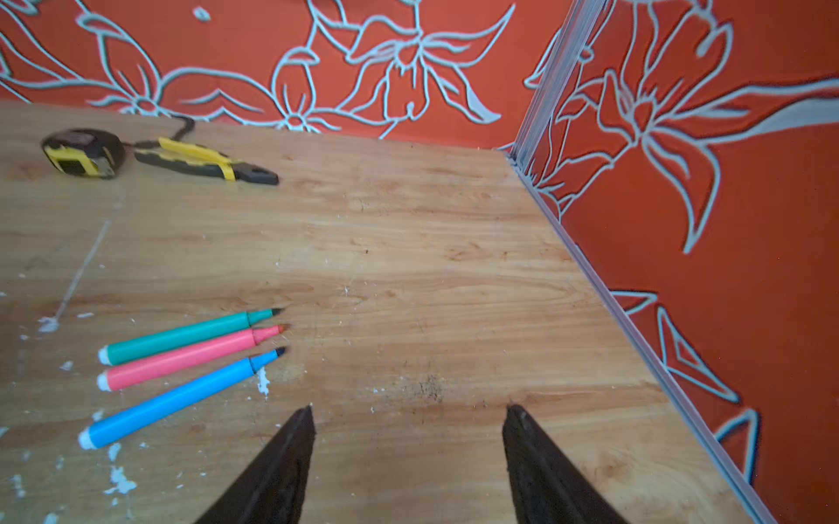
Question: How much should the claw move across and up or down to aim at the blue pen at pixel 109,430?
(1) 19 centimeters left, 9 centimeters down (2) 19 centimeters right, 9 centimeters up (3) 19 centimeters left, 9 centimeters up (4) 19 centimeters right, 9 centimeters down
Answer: (1)

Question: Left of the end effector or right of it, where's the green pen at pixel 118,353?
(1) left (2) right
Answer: (1)

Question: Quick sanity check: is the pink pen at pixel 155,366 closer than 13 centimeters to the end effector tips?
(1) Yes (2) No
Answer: (2)

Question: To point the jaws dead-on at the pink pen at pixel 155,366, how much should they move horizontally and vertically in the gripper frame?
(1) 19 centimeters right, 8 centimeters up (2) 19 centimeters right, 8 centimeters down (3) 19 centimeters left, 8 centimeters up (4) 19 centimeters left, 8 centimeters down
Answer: (4)

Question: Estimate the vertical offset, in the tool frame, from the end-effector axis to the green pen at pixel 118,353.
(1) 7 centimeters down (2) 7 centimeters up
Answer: (1)

